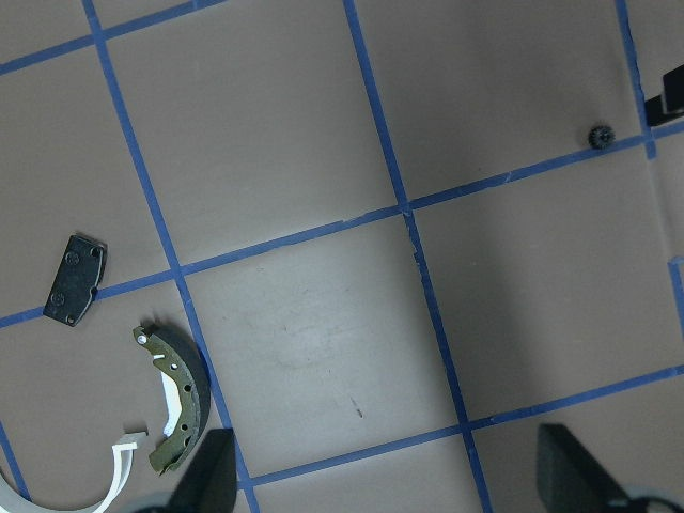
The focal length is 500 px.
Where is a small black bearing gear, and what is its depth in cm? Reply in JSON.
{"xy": [602, 136], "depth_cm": 47.3}
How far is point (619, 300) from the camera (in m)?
0.498
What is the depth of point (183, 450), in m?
0.516
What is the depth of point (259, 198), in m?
0.493
